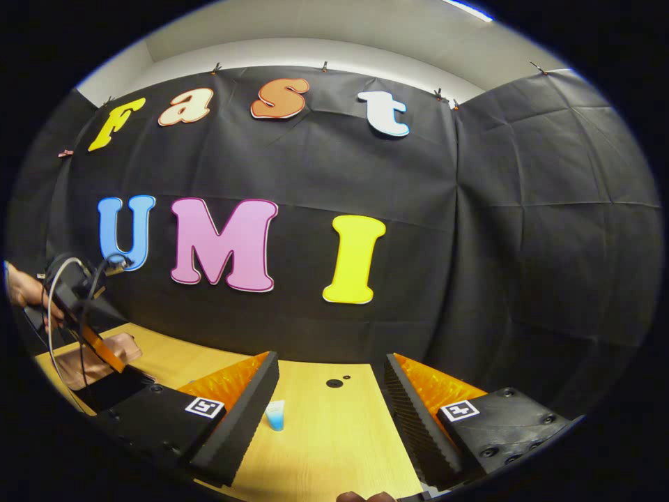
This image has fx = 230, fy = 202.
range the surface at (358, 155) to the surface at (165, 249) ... 75.1 centimetres
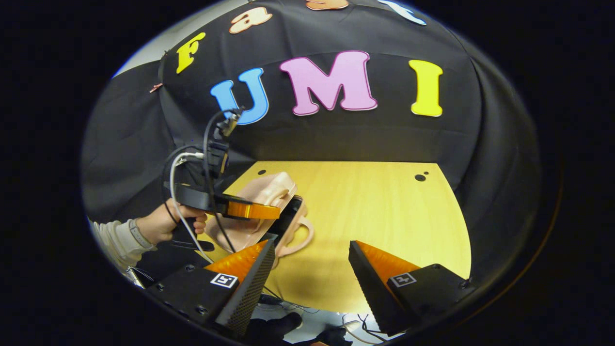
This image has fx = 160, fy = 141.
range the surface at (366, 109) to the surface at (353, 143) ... 21.2 centimetres
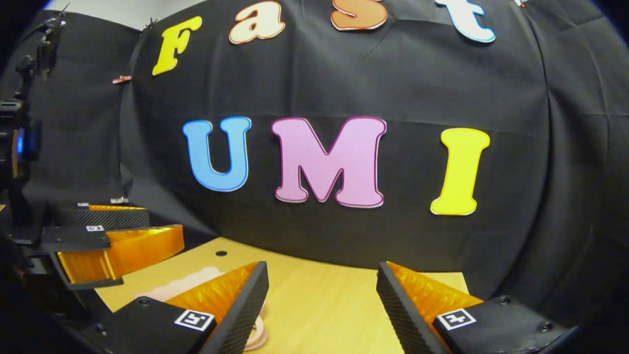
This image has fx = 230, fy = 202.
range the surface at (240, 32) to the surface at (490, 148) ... 104.1 centimetres
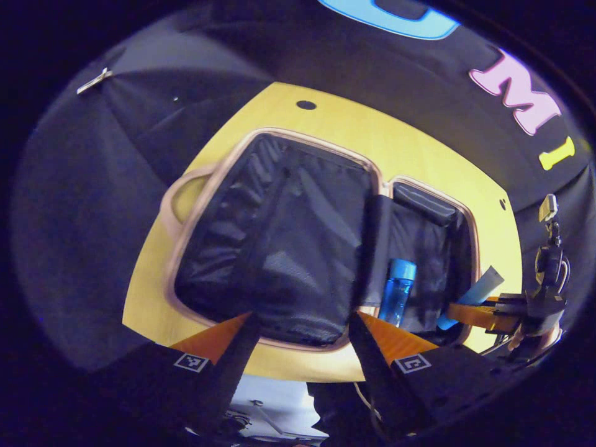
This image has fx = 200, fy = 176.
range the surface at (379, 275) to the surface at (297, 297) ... 10.4 centimetres
